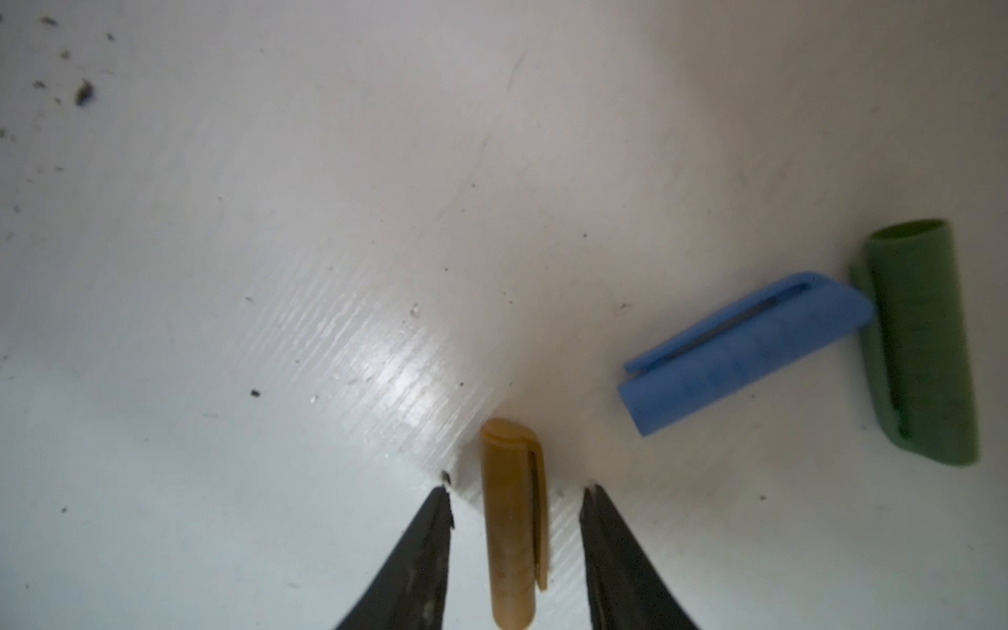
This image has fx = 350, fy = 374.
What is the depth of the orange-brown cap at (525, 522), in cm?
10.2
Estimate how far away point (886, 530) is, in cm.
10.3
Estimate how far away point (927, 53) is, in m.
0.077
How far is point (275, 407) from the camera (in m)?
0.097
